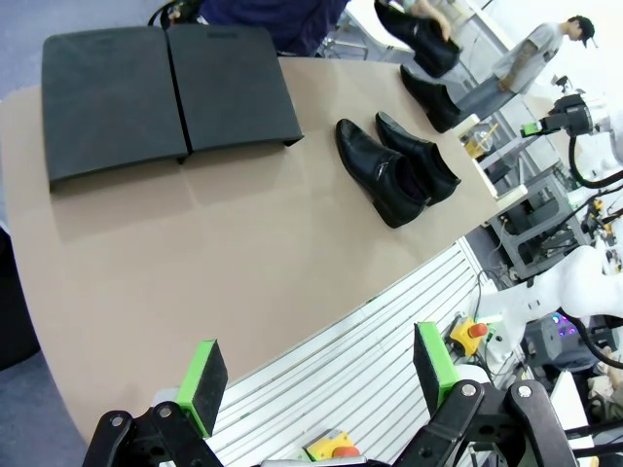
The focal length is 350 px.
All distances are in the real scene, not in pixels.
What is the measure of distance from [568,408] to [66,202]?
1410 mm

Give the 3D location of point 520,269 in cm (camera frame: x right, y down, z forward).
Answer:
(159.1, 24.1, 240.9)

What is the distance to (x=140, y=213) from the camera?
0.49m

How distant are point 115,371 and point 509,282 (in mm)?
2754

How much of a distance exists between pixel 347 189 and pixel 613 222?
2694 millimetres

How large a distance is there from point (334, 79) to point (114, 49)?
1.882ft

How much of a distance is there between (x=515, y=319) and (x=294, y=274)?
678 millimetres

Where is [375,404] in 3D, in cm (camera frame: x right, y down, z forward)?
(13.2, 36.0, 70.4)

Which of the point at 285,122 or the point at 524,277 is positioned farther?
the point at 524,277

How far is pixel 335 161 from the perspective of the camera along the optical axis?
73.4 centimetres

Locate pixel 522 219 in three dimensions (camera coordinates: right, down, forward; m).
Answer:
(1.623, -0.151, 2.434)

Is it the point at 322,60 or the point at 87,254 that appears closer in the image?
the point at 87,254

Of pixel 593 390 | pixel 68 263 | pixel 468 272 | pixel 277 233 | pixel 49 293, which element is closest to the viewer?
pixel 49 293

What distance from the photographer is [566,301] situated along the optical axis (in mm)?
719

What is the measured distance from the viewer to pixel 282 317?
0.54m

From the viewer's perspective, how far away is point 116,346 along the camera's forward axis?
1.310 ft

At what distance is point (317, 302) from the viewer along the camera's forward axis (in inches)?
22.80

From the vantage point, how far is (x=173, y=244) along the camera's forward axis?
1.626 feet

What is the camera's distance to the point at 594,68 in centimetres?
248.9

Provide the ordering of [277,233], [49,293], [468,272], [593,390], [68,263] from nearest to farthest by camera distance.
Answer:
[49,293], [68,263], [277,233], [468,272], [593,390]

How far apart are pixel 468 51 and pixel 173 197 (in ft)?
13.27

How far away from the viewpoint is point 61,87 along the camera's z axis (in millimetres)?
387

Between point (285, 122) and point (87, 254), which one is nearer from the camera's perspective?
point (87, 254)
